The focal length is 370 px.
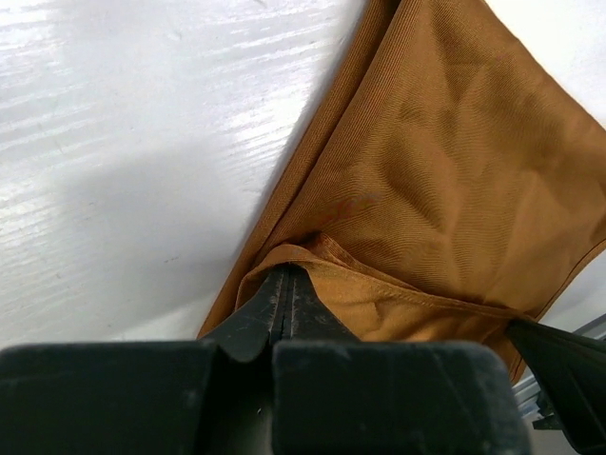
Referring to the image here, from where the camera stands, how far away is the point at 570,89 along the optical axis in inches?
6.80

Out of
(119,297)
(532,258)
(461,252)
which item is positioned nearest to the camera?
(119,297)

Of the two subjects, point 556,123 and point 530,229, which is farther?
point 530,229

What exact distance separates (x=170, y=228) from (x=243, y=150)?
1.44 inches

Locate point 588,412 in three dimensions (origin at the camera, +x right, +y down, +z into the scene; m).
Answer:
(0.170, 0.110, 0.217)

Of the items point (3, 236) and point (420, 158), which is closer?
point (3, 236)

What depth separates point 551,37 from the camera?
0.153 metres

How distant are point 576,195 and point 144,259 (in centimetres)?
23.1

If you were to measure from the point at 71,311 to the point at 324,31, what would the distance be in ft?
0.413

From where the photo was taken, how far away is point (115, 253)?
12.4cm

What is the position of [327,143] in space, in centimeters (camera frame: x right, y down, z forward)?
(0.9, -3.0, 13.4)

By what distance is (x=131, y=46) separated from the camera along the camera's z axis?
0.098m

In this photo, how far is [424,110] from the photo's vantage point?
0.143m

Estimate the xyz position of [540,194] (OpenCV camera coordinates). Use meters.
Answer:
(0.129, -0.018, 0.199)

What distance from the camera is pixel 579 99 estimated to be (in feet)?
0.585

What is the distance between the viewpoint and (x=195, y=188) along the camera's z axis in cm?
12.5

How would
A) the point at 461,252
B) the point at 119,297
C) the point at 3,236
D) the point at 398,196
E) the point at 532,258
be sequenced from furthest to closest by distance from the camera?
the point at 532,258 > the point at 461,252 > the point at 398,196 > the point at 119,297 > the point at 3,236

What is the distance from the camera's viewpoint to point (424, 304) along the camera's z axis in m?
0.203

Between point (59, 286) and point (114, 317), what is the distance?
0.073ft

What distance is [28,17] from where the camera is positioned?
0.088 metres

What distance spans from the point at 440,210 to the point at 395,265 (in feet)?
0.109

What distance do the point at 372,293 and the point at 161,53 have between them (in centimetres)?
13.4

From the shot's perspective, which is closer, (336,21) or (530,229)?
(336,21)
